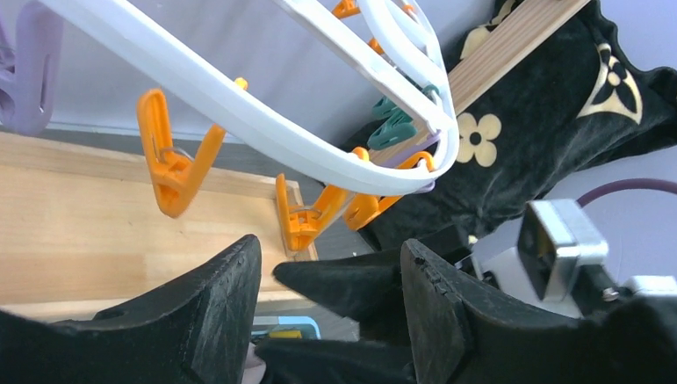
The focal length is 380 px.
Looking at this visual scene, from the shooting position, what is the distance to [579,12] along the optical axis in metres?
0.665

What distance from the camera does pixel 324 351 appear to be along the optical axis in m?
0.187

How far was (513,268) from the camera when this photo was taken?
0.217m

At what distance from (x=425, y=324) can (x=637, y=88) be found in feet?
2.426

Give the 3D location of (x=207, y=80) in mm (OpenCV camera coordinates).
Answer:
(-40, -34, 117)

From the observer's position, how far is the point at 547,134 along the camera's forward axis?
0.675 meters

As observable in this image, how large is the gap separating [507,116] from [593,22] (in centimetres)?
20.8

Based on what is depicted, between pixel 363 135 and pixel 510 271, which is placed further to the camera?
pixel 363 135

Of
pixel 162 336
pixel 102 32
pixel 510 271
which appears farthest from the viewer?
pixel 510 271

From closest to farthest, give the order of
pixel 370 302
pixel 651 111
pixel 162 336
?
pixel 162 336
pixel 370 302
pixel 651 111

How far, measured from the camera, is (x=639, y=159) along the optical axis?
2.321ft

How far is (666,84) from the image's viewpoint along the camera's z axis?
63.7 centimetres

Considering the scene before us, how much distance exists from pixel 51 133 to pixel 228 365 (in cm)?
62.5

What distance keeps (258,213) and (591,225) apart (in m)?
0.591

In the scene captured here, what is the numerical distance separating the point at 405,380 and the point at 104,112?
2.086 ft

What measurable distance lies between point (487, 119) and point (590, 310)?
0.589 m

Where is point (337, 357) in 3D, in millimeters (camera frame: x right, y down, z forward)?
(0, 81, 186)

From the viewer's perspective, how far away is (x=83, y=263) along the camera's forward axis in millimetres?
480

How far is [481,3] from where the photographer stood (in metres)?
0.771

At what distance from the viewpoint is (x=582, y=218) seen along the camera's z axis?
0.615ft

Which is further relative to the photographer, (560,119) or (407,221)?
(407,221)

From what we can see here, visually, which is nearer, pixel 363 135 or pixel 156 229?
pixel 156 229

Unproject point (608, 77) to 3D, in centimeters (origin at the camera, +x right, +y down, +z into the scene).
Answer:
(44.7, -18.9, 62.6)
